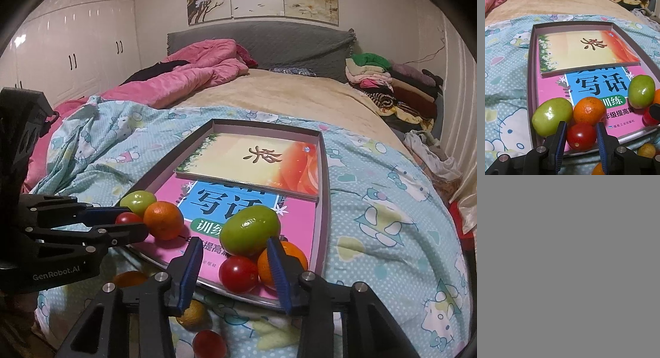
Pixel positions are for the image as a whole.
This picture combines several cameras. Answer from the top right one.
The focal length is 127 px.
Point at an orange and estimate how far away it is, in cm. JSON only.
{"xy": [589, 110], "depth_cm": 13.3}
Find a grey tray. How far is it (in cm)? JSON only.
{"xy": [531, 79], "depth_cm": 17.7}
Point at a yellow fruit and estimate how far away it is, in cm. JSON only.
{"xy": [646, 150], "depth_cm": 13.6}
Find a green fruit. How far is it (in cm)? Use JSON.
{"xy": [551, 116], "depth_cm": 12.5}
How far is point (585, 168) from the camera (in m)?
0.128
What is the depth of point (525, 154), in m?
0.128
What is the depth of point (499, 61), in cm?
20.4
